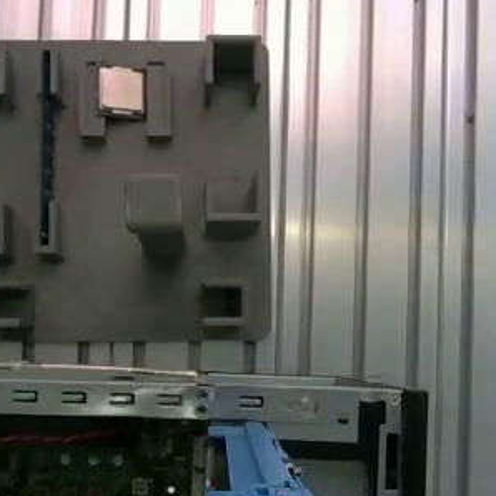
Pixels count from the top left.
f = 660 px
<question>With the gripper opened to 70 mm, will the small chip fit between the fingers?</question>
<answer>yes</answer>
<question>How far is the small chip from where the picture was taken, in mm?</question>
<answer>467 mm</answer>
